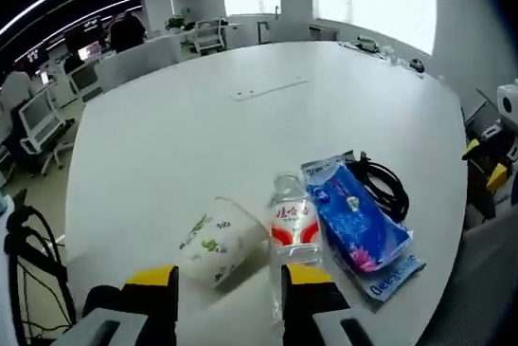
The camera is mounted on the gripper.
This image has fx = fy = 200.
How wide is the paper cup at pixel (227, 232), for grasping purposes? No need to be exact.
About 2 inches.
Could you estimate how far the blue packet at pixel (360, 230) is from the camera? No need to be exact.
About 7 inches.
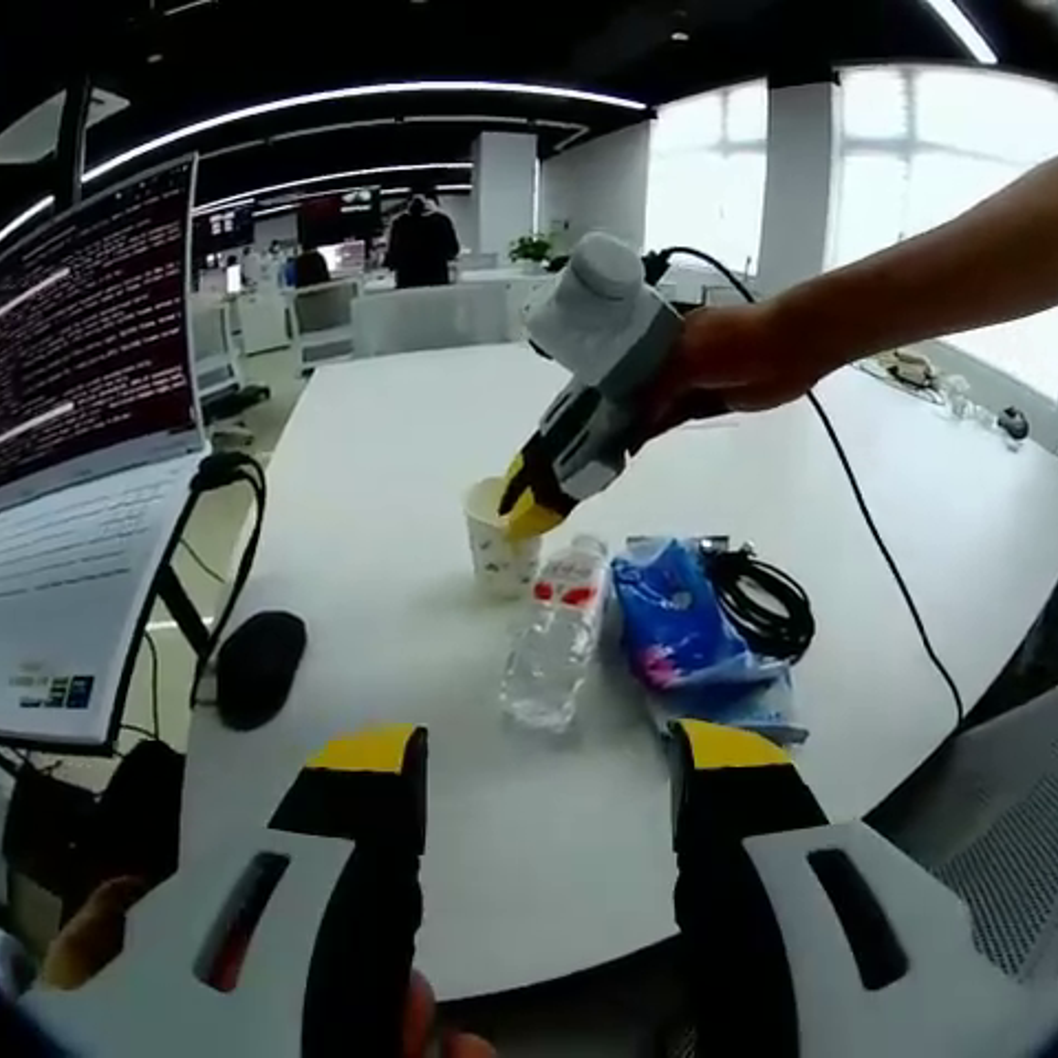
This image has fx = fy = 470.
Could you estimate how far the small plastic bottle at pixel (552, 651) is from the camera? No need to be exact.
About 11 inches.
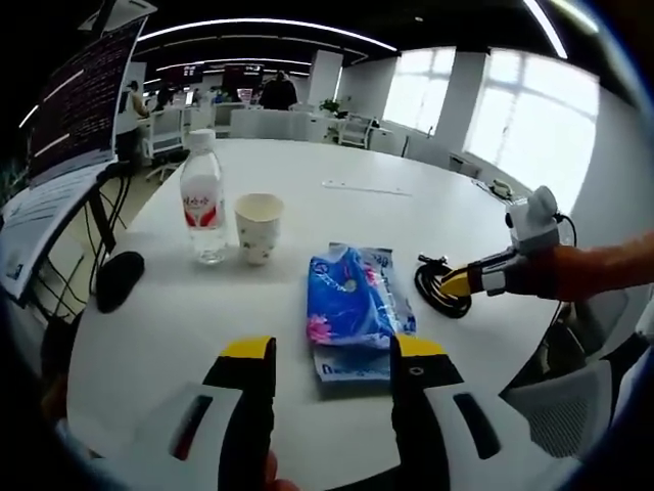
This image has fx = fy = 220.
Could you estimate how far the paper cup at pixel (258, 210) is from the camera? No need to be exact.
About 11 inches.
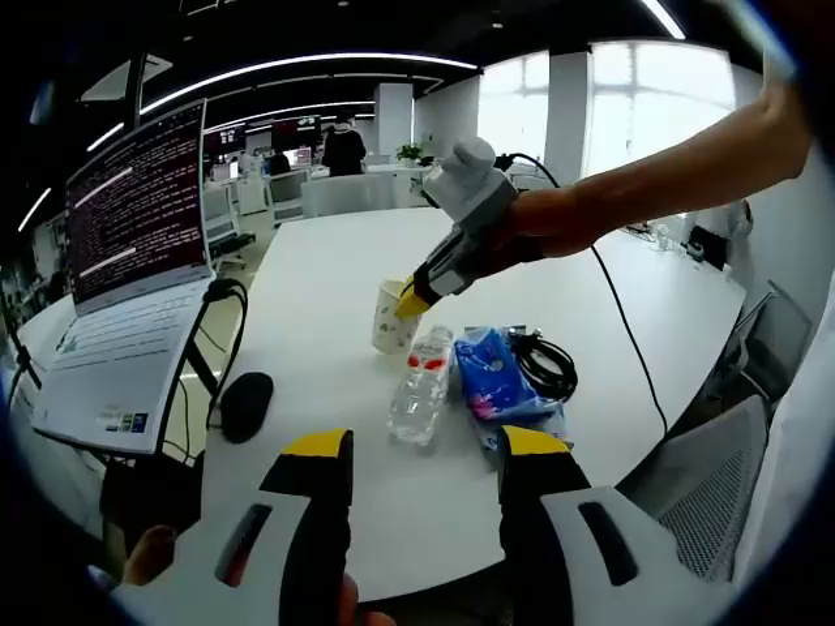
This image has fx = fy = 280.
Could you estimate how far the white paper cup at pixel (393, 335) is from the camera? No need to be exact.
About 13 inches.
